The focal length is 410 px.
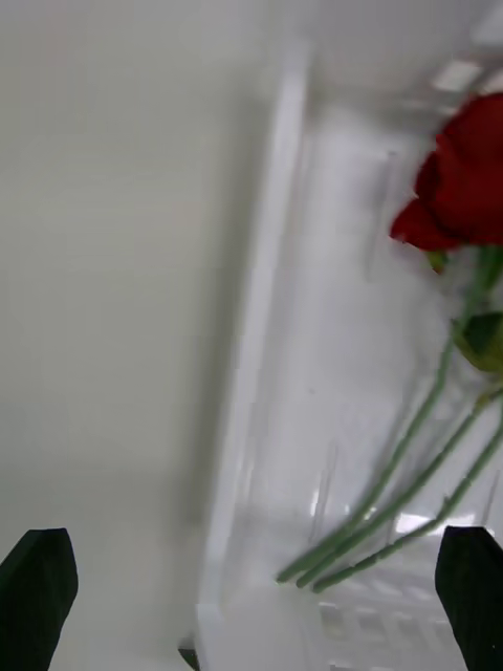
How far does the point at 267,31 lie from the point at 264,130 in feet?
0.178

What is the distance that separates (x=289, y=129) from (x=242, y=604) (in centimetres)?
27.8

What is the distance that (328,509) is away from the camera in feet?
0.882

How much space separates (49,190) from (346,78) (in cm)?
18.3

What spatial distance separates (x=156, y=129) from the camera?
24.5 centimetres

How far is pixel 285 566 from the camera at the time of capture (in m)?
0.275

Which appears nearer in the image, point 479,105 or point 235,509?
point 479,105

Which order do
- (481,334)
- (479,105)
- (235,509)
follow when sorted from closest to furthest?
(479,105)
(481,334)
(235,509)

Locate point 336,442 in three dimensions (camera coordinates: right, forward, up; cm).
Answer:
(5.8, 26.2, -6.7)

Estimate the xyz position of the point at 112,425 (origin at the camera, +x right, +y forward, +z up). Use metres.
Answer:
(-0.089, 0.274, -0.059)

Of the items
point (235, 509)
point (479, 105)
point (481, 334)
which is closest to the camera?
point (479, 105)

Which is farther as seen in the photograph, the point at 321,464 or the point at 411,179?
the point at 321,464

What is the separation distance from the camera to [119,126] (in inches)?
9.62

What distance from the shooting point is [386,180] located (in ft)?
0.777

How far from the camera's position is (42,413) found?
0.273 meters

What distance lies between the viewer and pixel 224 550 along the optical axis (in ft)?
0.797

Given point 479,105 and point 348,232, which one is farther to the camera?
point 348,232

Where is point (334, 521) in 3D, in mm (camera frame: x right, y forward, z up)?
(58, 270, -122)

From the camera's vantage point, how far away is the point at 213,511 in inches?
9.41

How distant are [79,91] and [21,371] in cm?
17.7

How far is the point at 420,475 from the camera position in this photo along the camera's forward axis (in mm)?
262

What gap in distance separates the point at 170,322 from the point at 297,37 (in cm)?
16.8

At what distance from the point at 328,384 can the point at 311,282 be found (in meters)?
0.064
